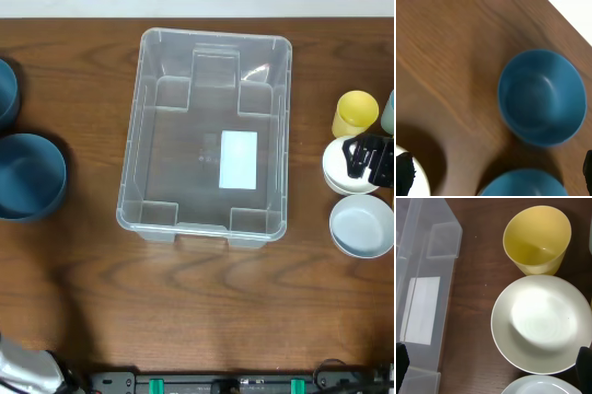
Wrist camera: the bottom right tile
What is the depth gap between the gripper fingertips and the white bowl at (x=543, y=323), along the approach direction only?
5.5 in
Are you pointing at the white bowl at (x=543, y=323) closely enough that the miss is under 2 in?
no
